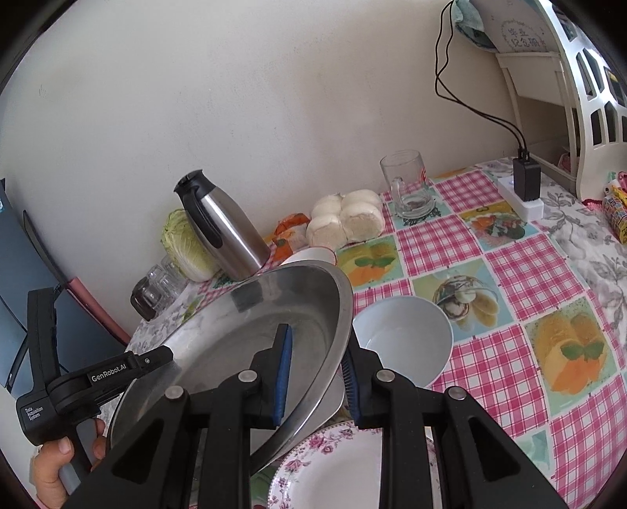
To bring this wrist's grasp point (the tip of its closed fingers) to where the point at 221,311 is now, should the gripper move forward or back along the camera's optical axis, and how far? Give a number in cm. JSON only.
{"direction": "forward", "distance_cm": 10.3}

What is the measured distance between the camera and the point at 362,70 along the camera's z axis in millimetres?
398

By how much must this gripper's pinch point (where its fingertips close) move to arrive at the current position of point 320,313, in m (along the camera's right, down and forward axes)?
(0.004, -0.006, 0.036)

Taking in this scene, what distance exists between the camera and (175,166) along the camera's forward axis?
1.911 ft

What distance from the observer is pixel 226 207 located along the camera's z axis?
491 mm

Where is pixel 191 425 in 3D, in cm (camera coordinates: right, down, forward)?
(-4.2, 5.4, 6.2)

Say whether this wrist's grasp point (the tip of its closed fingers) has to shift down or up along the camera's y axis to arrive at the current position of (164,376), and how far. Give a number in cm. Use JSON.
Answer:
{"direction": "down", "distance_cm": 6.9}

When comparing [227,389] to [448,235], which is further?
[448,235]

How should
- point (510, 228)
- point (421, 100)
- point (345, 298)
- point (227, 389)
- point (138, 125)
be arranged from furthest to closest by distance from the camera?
point (138, 125) > point (421, 100) > point (510, 228) > point (345, 298) > point (227, 389)

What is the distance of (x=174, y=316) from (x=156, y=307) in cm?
14.2

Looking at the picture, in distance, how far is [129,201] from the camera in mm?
662

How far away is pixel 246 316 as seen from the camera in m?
0.22

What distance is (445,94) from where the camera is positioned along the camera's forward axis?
0.40m

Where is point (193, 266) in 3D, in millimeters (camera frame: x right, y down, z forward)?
(-314, -9, 580)

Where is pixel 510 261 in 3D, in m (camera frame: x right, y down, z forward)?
(0.277, -0.011, 0.253)

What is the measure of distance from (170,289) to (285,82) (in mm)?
653

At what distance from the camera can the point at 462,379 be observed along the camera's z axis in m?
0.20

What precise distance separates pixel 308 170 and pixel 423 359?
1.694ft

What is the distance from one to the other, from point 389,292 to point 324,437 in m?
0.21

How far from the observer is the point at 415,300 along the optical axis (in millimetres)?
240

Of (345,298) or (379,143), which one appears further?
(379,143)

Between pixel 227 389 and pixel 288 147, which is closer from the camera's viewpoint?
pixel 227 389

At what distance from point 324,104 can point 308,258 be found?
374mm

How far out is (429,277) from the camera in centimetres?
31.2

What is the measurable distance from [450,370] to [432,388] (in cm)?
2.8

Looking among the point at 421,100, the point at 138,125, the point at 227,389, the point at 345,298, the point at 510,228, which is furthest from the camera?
the point at 138,125

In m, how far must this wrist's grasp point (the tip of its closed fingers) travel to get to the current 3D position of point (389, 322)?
0.15
